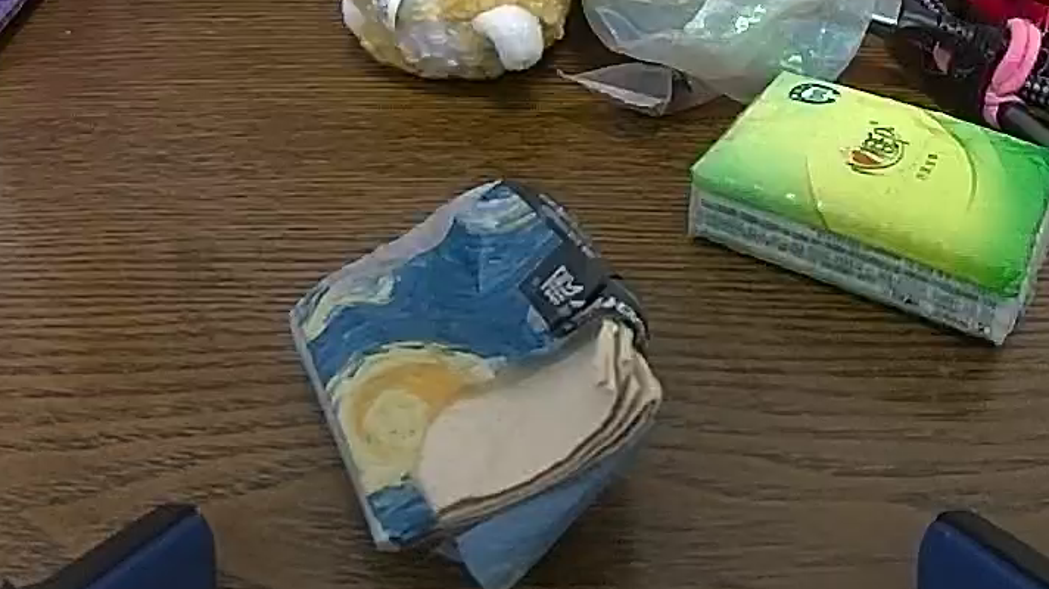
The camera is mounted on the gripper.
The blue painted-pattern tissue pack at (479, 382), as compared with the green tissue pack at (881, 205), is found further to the left in the image.
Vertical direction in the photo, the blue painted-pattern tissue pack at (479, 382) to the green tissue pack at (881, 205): up.
